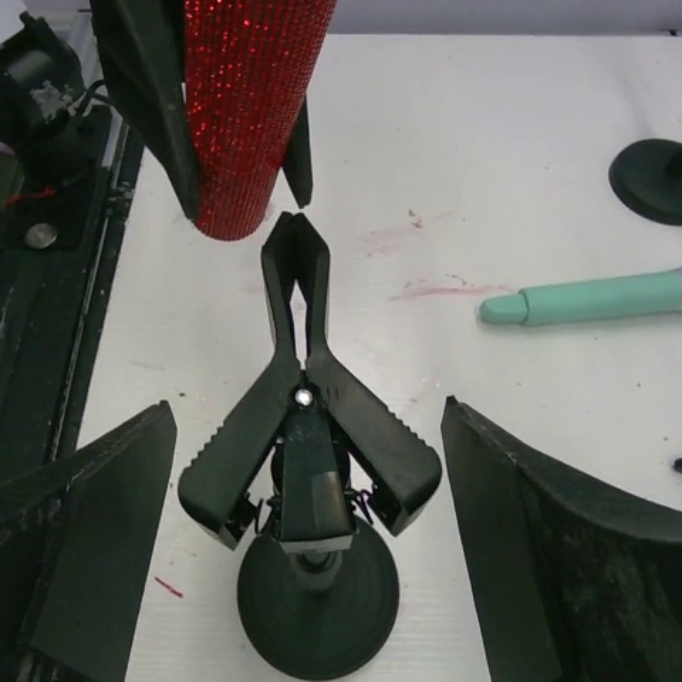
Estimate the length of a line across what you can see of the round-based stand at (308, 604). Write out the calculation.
Real size ≈ 10.6 cm
Edge pixels: (241, 615), (398, 591)
Apparent size = √((398 - 241)² + (615 - 591)²) = 159 px
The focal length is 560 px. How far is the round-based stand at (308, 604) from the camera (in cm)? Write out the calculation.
Distance = focal length × real size / apparent size = 560 × 10.6 / 159 = 37.3 cm
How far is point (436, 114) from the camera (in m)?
0.622
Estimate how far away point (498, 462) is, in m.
0.101
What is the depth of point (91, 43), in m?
0.681
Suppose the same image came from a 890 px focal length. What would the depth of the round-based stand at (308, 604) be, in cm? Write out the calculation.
Distance = focal length × real size / apparent size = 890 × 10.6 / 159 = 59.3 cm
